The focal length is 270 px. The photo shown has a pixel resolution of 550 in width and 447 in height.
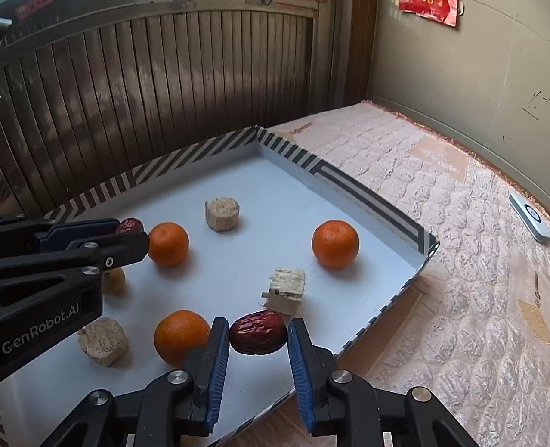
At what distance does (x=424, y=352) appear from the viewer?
0.469 feet

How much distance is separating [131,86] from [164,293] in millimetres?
302

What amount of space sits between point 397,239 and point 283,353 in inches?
5.04

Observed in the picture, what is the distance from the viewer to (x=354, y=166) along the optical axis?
1.016 ft

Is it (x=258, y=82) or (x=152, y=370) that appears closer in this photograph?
(x=152, y=370)

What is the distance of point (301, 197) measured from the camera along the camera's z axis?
0.25m

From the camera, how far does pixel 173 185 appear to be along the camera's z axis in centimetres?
25.4

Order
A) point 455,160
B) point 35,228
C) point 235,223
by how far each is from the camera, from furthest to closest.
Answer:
point 455,160 → point 235,223 → point 35,228

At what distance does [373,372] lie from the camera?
13.4cm

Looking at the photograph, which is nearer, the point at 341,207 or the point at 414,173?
the point at 341,207

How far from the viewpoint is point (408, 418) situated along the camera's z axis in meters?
0.05

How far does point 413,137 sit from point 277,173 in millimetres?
304

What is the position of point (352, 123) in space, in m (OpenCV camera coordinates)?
(0.136, -0.176, 0.427)

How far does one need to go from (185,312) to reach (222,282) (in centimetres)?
4.8

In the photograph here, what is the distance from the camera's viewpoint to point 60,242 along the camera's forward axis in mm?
107

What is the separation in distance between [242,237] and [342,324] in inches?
3.96

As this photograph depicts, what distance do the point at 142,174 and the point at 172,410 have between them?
8.64 inches

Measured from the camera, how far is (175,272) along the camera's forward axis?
0.586 feet

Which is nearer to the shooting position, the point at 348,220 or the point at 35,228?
the point at 35,228

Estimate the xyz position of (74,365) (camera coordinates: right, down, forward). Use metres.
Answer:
(-0.129, 0.088, 0.116)

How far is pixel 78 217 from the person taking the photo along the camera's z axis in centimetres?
19.7

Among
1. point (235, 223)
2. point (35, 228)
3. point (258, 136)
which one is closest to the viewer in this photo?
point (35, 228)

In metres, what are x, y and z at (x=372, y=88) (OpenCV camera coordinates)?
(0.293, -0.410, 0.682)
